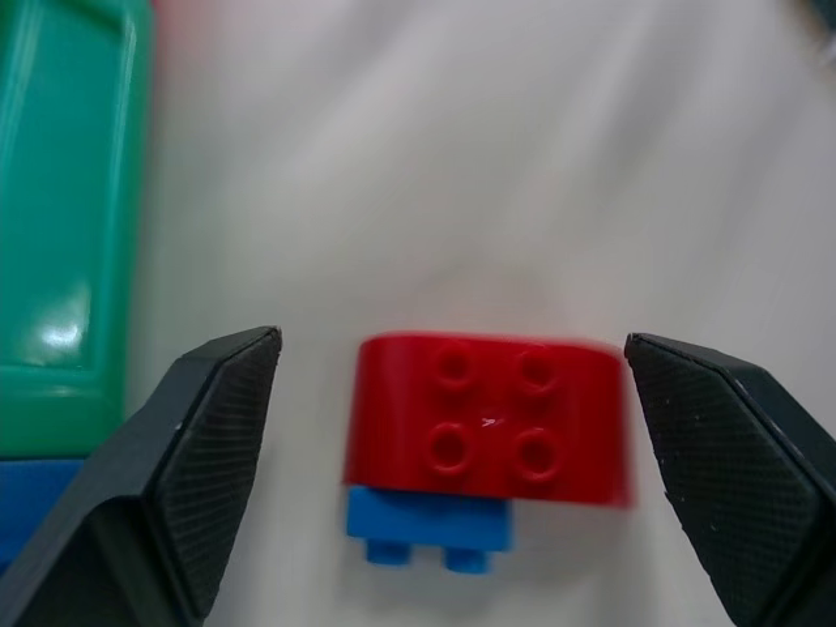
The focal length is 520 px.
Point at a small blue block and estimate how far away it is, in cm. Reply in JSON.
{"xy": [426, 533], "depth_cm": 9.8}
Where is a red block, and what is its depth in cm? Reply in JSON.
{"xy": [487, 418], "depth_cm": 9.8}
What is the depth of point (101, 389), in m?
0.10
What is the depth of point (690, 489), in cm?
8.0
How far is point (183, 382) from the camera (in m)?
0.07
